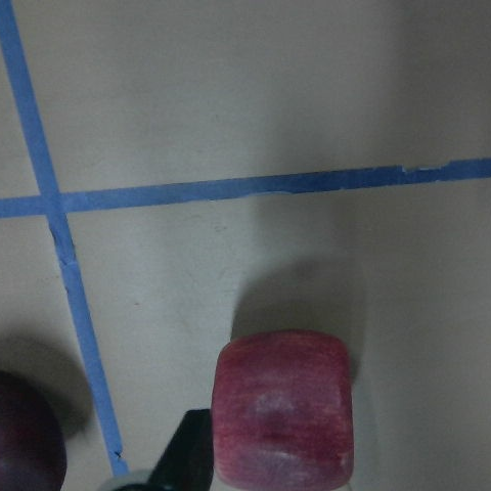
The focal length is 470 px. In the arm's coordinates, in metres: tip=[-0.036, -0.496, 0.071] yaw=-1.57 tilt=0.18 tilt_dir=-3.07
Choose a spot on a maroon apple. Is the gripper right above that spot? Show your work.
Maroon apple: pixel (280, 398)
Where the gripper would land: (338, 301)
Gap right in the picture ≈ -0.028 m
Gap up in the picture ≈ -0.021 m
Picture right, in the arm's axes = (cos(yaw), sin(yaw)) = (cos(-1.57), sin(-1.57)) = (0.001, -1.000)
Picture up, in the arm's axes = (-sin(yaw), cos(yaw)) = (1.000, 0.001)
Move = gap right · picture right + gap up · picture up = -0.028 · (0.001, -1.000) + (-0.021) · (1.000, 0.001) = (-0.021, 0.028) m
Target = tip + move = (-0.036, -0.496) + (-0.021, 0.028) = (-0.057, -0.468) m
Length of the move = √((-0.021)² + 0.028²) = 0.035 m
Lined up (within 0.02 m)? 0.035 ≥ 0.02, so no
